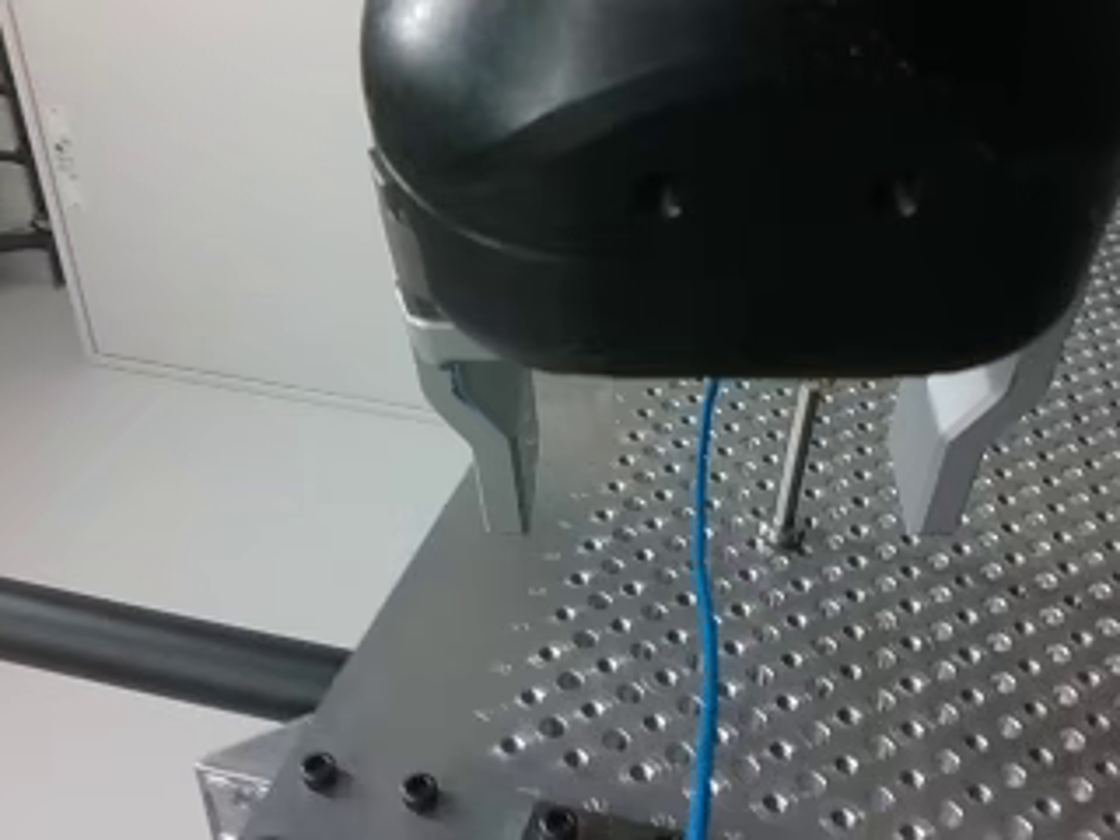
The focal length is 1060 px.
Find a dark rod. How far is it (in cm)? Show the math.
Location: (232, 670)
Opposite edges: (100, 680), (115, 605)
Size in pixels = sqrt((115 - 100)^2 + (680 - 605)^2) = 76 px
Real size: about 2.7 cm
Depth = focal length * real size / size in pixels = 1060 * 2.7 / 76 = 37.7 cm
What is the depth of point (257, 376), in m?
1.712
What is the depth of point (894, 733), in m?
0.338
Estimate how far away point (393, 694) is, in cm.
33.9
